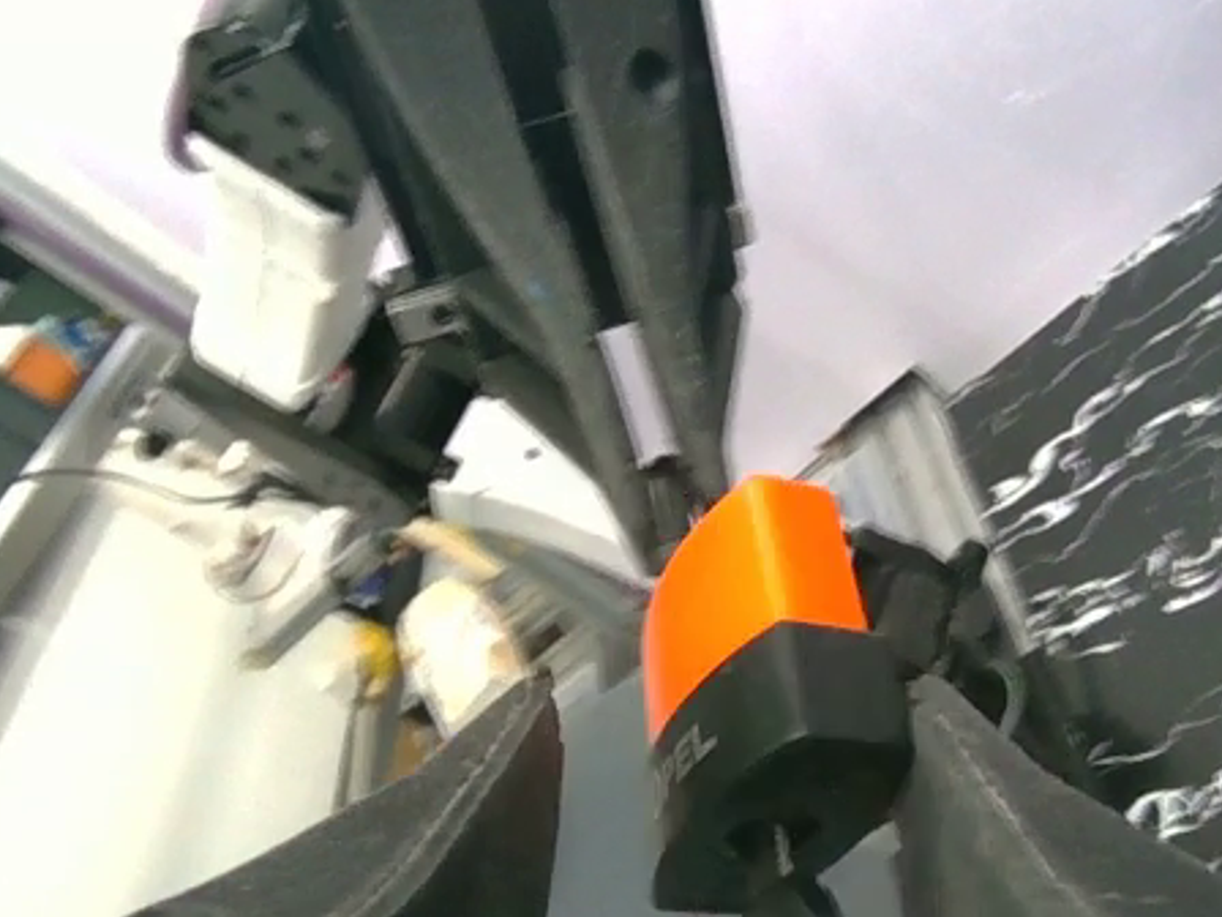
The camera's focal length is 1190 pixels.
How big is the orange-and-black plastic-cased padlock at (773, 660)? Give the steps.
Real size ≈ 4.3 cm
Opposite edges: (766, 478), (782, 846)
Size in pixels = √((782 - 766)² + (846 - 478)²) = 368 px
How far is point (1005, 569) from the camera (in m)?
0.71
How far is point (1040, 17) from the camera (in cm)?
72.7
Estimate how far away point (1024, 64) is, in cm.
74.4
